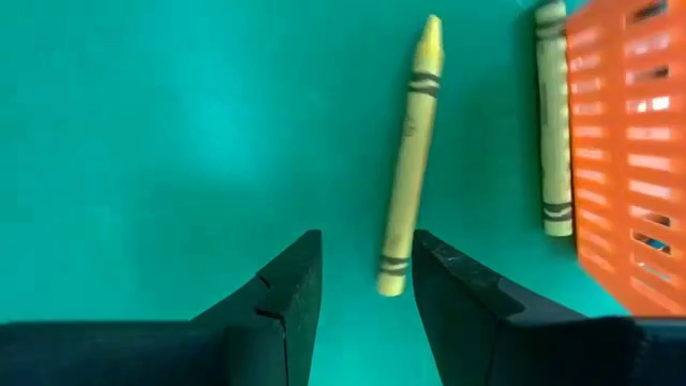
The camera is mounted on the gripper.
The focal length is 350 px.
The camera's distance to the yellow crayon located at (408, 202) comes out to 0.116 meters.
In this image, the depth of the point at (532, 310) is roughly 0.061 meters.
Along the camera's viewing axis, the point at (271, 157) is 0.117 meters out.
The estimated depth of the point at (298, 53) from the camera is 0.113 meters.
